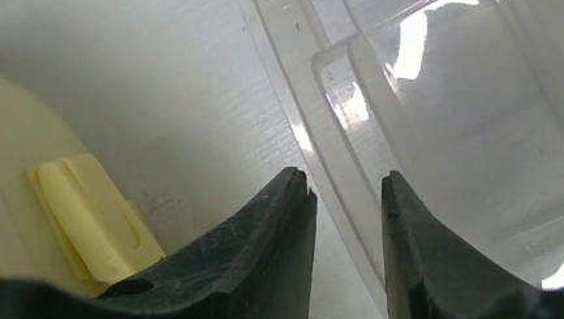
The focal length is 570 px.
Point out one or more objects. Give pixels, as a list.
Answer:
- clear plastic tray (490,56)

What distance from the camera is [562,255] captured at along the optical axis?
243 mm

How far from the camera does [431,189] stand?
25.5 cm

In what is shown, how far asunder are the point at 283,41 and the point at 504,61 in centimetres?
10.2

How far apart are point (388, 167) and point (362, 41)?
60 millimetres

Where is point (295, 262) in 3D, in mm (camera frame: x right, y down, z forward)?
(3, 20, 115)

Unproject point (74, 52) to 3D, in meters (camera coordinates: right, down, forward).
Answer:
(-0.102, -0.054, 0.295)

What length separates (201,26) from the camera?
0.274 metres

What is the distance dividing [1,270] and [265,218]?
11.2cm

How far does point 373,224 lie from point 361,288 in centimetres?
3.2

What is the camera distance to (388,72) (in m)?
0.253

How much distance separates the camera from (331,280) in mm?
275

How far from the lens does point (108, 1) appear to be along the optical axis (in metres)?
0.285

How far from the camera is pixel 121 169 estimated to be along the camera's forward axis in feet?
0.975

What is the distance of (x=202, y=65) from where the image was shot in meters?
0.277

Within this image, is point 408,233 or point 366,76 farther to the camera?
point 366,76

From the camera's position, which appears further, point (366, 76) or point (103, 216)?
point (366, 76)

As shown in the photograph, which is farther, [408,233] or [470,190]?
[470,190]
